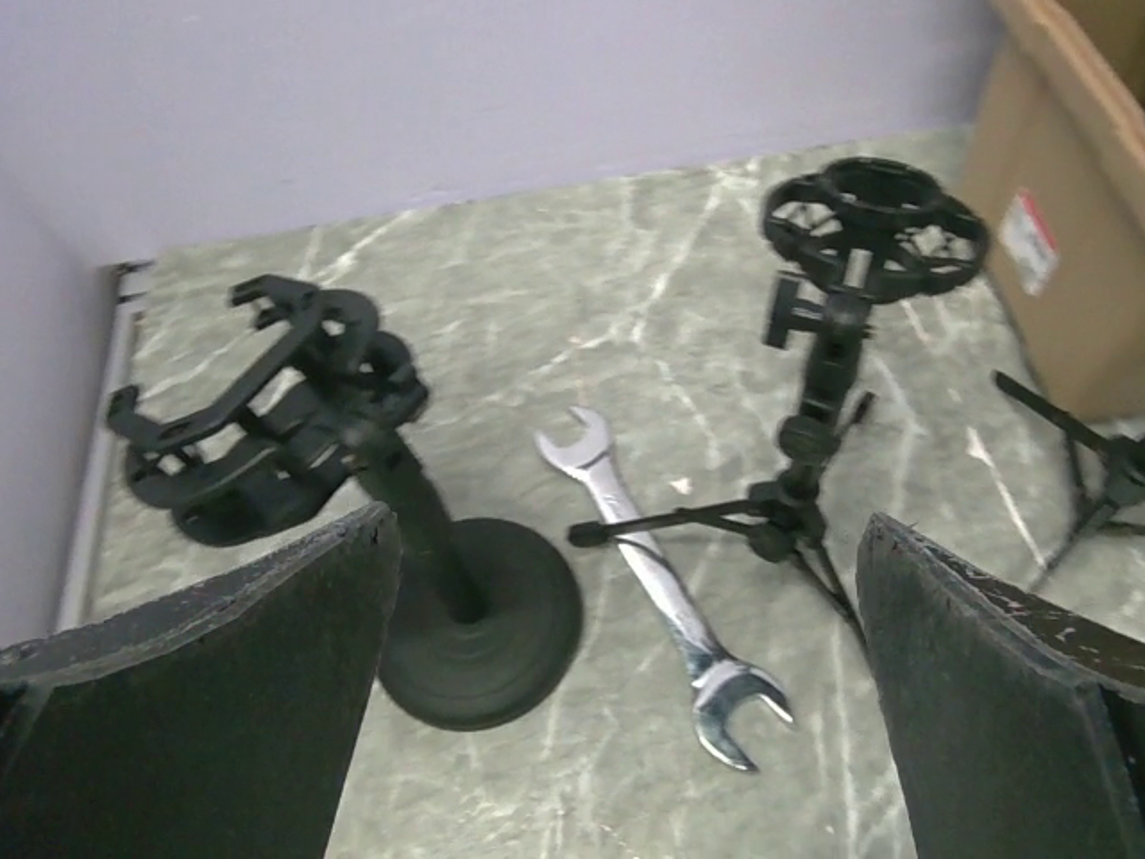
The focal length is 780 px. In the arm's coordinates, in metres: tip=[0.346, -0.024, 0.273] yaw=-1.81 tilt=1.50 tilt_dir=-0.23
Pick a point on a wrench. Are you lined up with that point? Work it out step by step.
Wrench: pixel (727, 680)
Spot straight below the gripper: (655, 788)
Error right in the image ≈ 0.034 m
Error up in the image ≈ 0.049 m
Image right, in the arm's axes = (cos(yaw), sin(yaw)) = (cos(-1.81), sin(-1.81)) = (-0.237, -0.972)
Image up, in the arm's axes = (-sin(yaw), cos(yaw)) = (0.972, -0.237)
Move = error right * image right + error up * image up = 0.034 * (-0.237, -0.972) + 0.049 * (0.972, -0.237) = (0.040, -0.045) m
Goal = tip + move = (0.346, -0.024) + (0.040, -0.045) = (0.386, -0.069) m
Distance to move = sqrt(0.040^2 + (-0.045)^2) = 0.060 m
Lined up (within 0.02 m)? 0.060 >= 0.02, so no
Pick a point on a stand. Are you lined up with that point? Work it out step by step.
Stand: pixel (485, 627)
Spot straight below the gripper: (655, 788)
Error right in the image ≈ -0.086 m
Error up in the image ≈ 0.071 m
Image right, in the arm's axes = (cos(yaw), sin(yaw)) = (cos(-1.81), sin(-1.81)) = (-0.237, -0.972)
Image up, in the arm's axes = (-sin(yaw), cos(yaw)) = (0.972, -0.237)
Move = error right * image right + error up * image up = -0.086 * (-0.237, -0.972) + 0.071 * (0.972, -0.237) = (0.089, 0.067) m
Goal = tip + move = (0.346, -0.024) + (0.089, 0.067) = (0.435, 0.043) m
Distance to move = sqrt(0.089^2 + 0.067^2) = 0.111 m
Lined up (within 0.02 m)? 0.111 >= 0.02, so no
